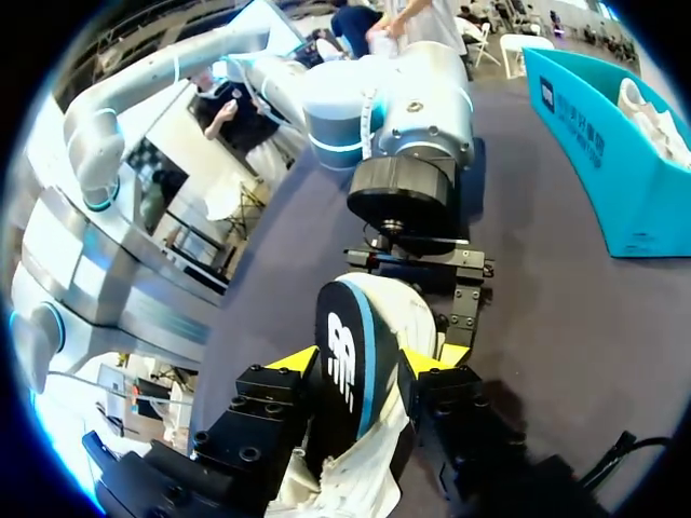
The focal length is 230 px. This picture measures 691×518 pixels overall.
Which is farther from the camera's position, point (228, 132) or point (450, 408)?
point (228, 132)

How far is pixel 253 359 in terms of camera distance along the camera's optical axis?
0.30 metres

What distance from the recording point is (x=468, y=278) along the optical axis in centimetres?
15.6

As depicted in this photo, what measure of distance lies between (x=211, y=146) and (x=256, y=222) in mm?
1459

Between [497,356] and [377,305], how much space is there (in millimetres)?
135

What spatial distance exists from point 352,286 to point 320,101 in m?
0.22

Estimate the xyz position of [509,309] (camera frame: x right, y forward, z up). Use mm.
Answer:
(139, 177, -41)

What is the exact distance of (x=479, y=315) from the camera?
0.19 meters

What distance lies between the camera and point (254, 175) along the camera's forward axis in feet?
9.73

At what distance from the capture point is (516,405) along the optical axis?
131mm

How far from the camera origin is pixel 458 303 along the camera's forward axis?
0.522ft

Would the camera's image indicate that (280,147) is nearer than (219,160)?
Yes

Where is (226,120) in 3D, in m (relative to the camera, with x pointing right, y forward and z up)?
(-0.945, 1.144, 1.018)

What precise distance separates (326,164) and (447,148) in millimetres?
218

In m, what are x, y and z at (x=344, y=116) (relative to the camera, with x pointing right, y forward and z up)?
(-0.018, 0.214, 0.167)

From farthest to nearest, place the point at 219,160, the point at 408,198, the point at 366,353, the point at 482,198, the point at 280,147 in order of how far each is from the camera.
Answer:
the point at 219,160, the point at 280,147, the point at 482,198, the point at 408,198, the point at 366,353

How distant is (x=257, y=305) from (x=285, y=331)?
0.10 metres

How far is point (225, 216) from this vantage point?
6.629ft

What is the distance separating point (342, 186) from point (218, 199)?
7.697ft

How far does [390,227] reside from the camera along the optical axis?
0.14 m

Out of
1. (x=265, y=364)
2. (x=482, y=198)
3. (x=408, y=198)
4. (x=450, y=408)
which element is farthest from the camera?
(x=265, y=364)

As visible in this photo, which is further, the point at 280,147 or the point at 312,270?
the point at 280,147

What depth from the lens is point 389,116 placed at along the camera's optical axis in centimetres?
18.8
